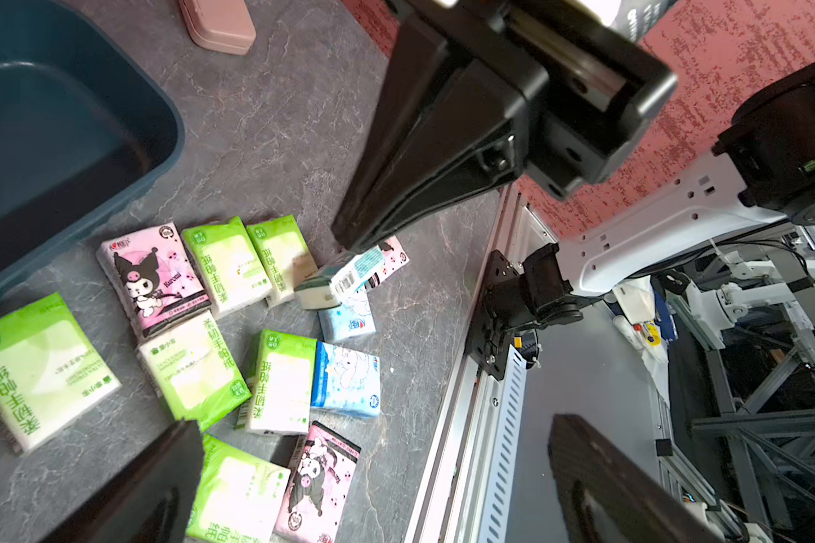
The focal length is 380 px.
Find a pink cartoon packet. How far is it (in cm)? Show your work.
Position in the image: (146, 264)
Opposite edges: (131, 233), (176, 322)
Apparent size = √((176 − 131)² + (322 − 233)²) = 100 px
Physical size ≈ 7.2 cm
Depth = focal length × physical size ÷ apparent size = 380 × 7.2 ÷ 100 = 27.4 cm
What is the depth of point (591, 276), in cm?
41.9
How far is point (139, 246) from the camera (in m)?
0.289
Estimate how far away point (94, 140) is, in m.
0.323
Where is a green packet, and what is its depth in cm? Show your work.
Position in the image: (37, 366)
Opposite edges: (6, 316), (72, 420)
Apparent size = √((72 − 6)² + (420 − 316)²) = 123 px
Physical size ≈ 7.2 cm
Depth = focal length × physical size ÷ apparent size = 380 × 7.2 ÷ 123 = 22.2 cm
